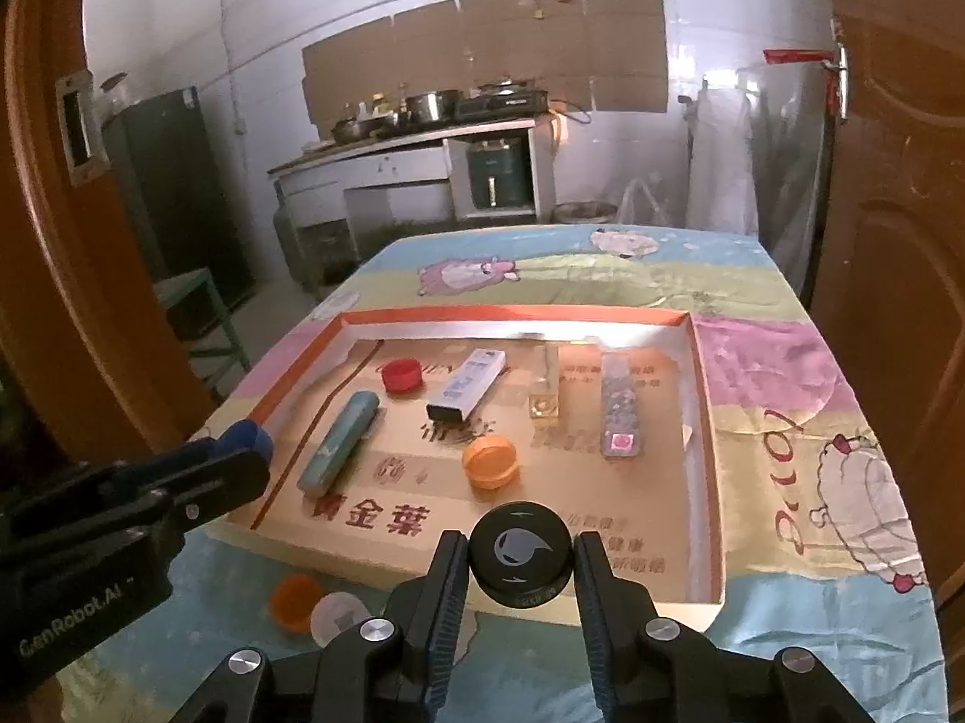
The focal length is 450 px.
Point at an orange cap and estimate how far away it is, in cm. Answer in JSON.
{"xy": [489, 459], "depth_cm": 24.6}
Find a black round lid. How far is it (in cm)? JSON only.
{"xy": [518, 548], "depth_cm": 11.8}
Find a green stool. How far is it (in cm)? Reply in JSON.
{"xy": [170, 292], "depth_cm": 113.8}
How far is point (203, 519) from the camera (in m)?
0.112
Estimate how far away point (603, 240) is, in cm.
51.8
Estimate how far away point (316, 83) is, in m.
1.634
